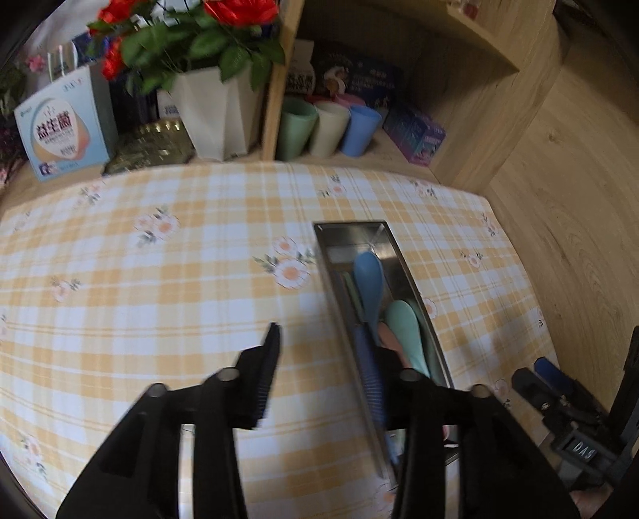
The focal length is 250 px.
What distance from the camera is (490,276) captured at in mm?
362

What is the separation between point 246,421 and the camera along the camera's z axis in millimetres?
63

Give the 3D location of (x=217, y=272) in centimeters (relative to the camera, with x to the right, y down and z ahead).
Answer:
(-11.0, 0.8, 25.5)

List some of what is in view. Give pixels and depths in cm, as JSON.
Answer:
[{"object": "blue cup", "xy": [360, 130], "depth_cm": 43.3}, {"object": "blue spoon", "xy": [370, 276], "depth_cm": 27.5}, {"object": "mint-green spoon", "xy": [405, 331], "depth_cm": 23.5}, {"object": "bench", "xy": [168, 280], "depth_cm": 23.5}, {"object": "cream cup", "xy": [330, 130], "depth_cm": 40.8}, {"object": "green cup", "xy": [296, 128], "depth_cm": 36.5}]

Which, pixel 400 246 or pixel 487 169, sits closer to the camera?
pixel 400 246

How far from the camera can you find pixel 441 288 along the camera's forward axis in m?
0.316

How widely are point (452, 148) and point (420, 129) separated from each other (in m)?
0.090

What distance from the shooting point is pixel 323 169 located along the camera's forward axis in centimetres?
40.5

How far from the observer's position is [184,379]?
0.186 metres

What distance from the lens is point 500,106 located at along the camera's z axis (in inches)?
12.34

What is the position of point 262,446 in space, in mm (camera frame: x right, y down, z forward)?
(-49, 160, 171)

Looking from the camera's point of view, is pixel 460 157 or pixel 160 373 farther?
pixel 460 157

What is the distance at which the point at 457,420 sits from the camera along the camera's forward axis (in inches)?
2.39

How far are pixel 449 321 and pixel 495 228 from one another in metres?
0.337

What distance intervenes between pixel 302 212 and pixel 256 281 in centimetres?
12.4

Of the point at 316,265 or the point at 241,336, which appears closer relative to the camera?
the point at 241,336

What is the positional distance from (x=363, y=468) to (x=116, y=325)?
29.0 centimetres

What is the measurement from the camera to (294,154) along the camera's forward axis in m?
0.427
